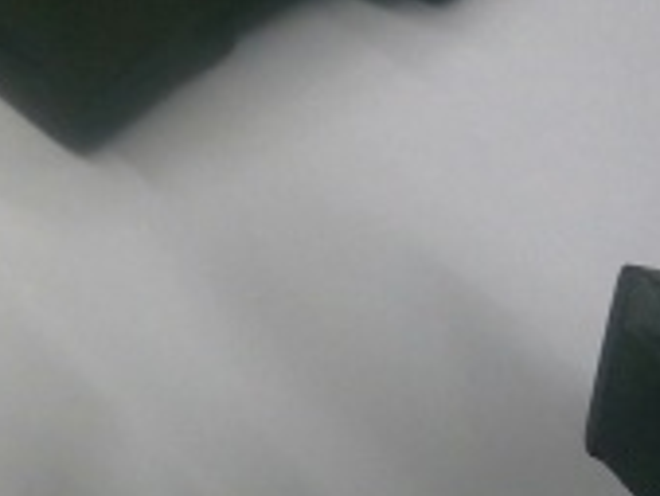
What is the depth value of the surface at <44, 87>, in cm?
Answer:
~16.1cm
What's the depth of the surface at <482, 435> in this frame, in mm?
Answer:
~148mm
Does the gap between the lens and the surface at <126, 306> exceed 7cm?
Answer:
yes
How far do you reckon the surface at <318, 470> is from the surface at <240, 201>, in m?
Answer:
~0.055m
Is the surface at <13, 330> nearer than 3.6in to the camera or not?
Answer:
no
